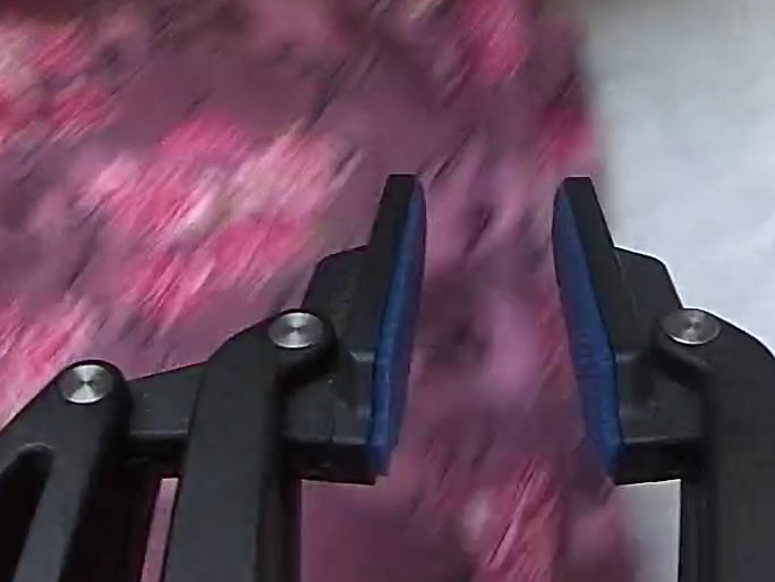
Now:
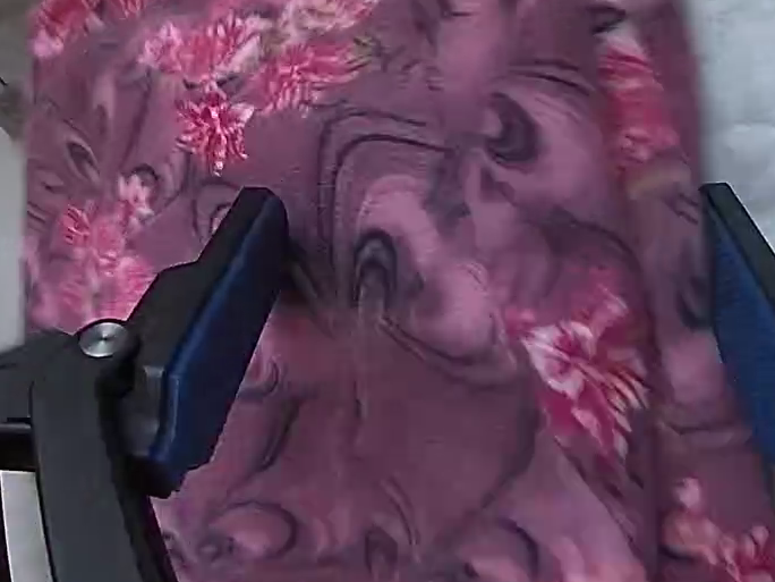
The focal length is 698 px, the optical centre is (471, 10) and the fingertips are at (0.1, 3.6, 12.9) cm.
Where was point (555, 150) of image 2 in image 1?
[498, 351]
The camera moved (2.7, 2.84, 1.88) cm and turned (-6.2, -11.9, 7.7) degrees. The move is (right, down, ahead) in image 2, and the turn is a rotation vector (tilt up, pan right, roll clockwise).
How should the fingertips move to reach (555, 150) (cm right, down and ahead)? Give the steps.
In image 1: (498, 351)
Lens distortion: large, but it mostly cancels out here
Corrected for the turn = (498, 351) rotated by (6.2, 11.9, -7.7) degrees = (682, 256)
Shift in x = 682 - 555 = 127 px
Pixels from centre = 682 - 471 = 211 px
Depth = (focal length * move right - pixels from centre * move ahead) / shift = (698 * 2.7 - 211 * 1.88) / 127 = (1884.6 - 396.68) / 127 = 1487.92 / 127 = 11.7 cm
Right of the camera = (x - centre x) * depth / focal length = (555 - 471) * 11.7 / 698 = 1.4 cm
Down from the camera = (y - centre y) * depth / focal length = (150 - 10) * 11.7 / 698 = 2.3 cm
From the fingertips = (right, down, depth) - fingertips = (1.4, 2.3, 11.7) - (0.1, 3.6, 12.9) = (1.3, -1.3, -1.2) cm
Would closing now pinch that exact spot? maybe
